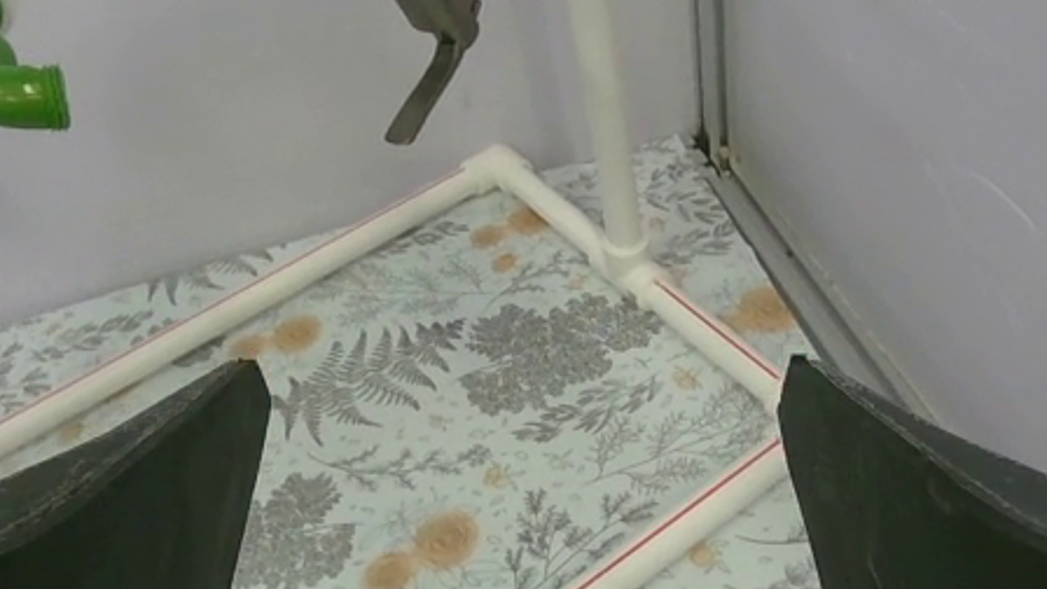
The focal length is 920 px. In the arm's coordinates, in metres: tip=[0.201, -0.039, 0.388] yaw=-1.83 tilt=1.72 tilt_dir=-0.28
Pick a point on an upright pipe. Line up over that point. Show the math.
Upright pipe: pixel (585, 17)
Going straight down, the gripper lands: below the image
Offset right in the image ≈ 0.013 m
Offset up in the image ≈ 0.389 m
Image right, in the arm's axes = (cos(yaw), sin(yaw)) = (cos(-1.83), sin(-1.83)) = (-0.256, -0.967)
Image up, in the arm's axes = (-sin(yaw), cos(yaw)) = (0.967, -0.256)
Move = offset right * image right + offset up * image up = 0.013 * (-0.256, -0.967) + 0.389 * (0.967, -0.256) = (0.373, -0.112) m
New position = tip + move = (0.201, -0.039) + (0.373, -0.112) = (0.574, -0.151) m
Length of the move = sqrt(0.373^2 + (-0.112)^2) = 0.389 m
Lined up already (within 0.02 m)? 0.389 >= 0.02, so no
